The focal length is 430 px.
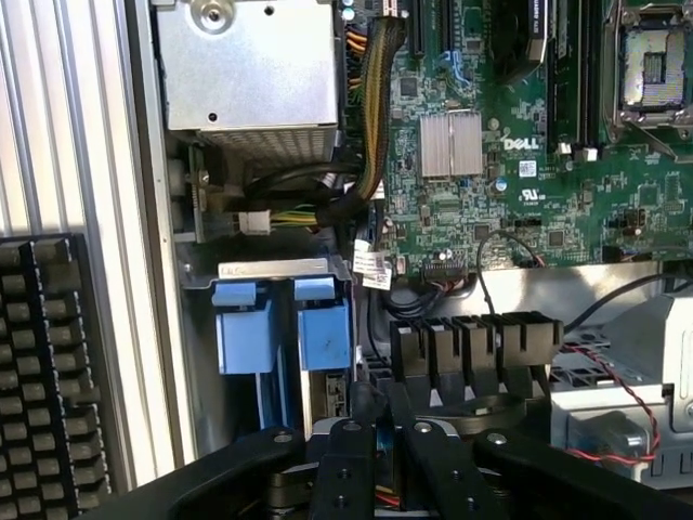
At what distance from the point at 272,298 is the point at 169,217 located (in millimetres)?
57

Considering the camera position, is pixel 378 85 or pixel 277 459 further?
pixel 378 85

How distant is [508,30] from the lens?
260 millimetres

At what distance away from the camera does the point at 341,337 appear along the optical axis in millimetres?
180

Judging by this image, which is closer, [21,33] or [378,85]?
[378,85]

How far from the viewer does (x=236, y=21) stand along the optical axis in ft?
0.50

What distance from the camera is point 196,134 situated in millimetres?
168

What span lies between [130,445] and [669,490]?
390 mm

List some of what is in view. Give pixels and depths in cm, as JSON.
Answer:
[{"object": "disk", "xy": [324, 337], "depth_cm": 17.9}]

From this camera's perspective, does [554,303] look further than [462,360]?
Yes

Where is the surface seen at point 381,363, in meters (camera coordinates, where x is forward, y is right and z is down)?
(0.301, 0.025, 0.070)

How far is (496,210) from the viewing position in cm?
31.8

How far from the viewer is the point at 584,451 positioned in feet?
0.77

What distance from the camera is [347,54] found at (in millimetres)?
272

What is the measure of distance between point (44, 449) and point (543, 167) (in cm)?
41.7

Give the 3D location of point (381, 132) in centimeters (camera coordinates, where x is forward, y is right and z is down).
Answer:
(22.9, 1.9, -7.1)

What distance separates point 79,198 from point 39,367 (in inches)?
4.92

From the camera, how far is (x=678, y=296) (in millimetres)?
251
